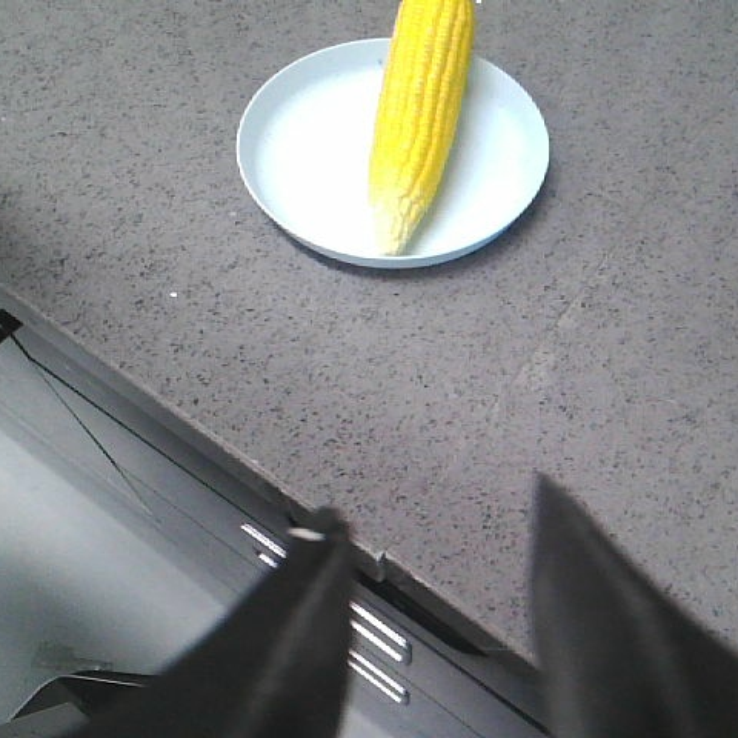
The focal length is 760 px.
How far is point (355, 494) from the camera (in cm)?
35.4
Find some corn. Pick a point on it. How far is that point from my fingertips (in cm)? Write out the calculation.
Where the fingertips would meet: pixel (451, 558), depth ≈ 11.7 cm
Corn: pixel (425, 80), depth ≈ 42.7 cm
Forward = object depth − fingertip depth = 42.7 − 11.7 = 31.0 cm
Right of the fingertips ≈ -0.7 cm
Down from the fingertips ≈ -18.4 cm
Total distance = √(forward² + right² + down²) = √(31.0² + (-0.7)² + (-18.4)²) = 36.1 cm
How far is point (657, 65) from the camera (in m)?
0.523
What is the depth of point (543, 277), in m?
0.424
